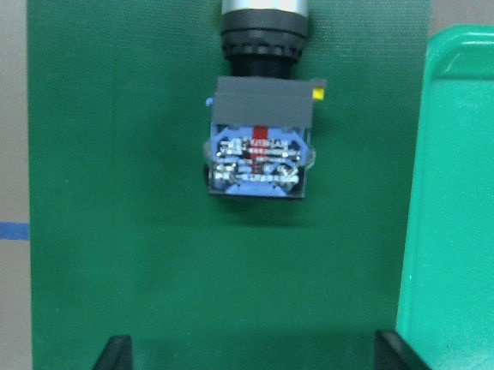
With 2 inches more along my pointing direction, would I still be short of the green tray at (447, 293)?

yep

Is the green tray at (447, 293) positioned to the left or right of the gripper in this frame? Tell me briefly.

I'm going with right.

